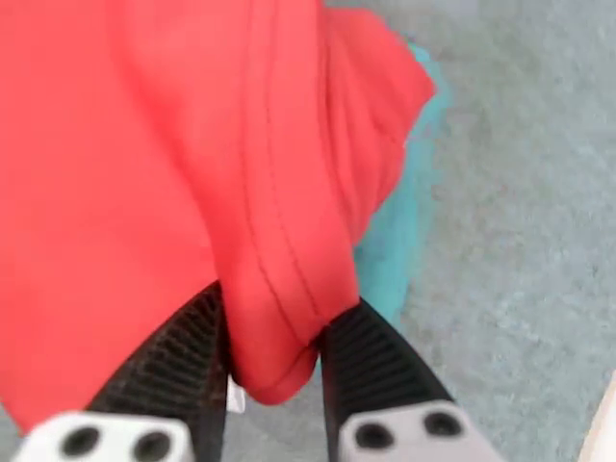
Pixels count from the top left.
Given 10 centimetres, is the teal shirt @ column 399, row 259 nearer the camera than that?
no
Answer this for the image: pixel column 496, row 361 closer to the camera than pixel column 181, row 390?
no
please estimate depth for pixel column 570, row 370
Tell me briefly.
About 28.4 centimetres from the camera.
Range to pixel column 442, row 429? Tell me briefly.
Estimated at 7.8 centimetres.
